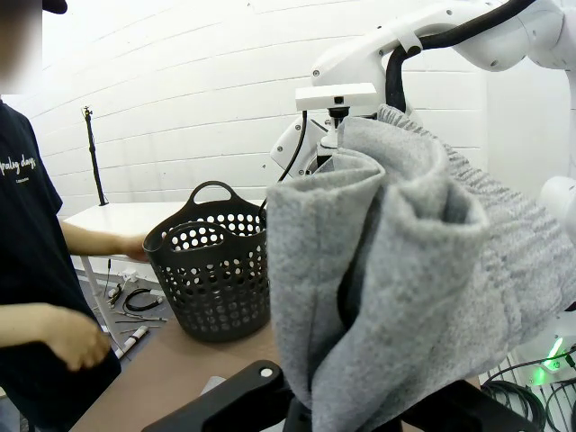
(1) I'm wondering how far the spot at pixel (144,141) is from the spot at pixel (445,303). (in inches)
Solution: 85.2
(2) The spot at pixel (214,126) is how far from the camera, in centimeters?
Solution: 177.7
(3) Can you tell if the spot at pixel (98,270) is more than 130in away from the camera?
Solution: no
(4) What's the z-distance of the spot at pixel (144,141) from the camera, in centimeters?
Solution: 192.9
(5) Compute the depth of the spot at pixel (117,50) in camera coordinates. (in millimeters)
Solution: 1768
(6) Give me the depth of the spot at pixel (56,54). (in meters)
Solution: 1.865
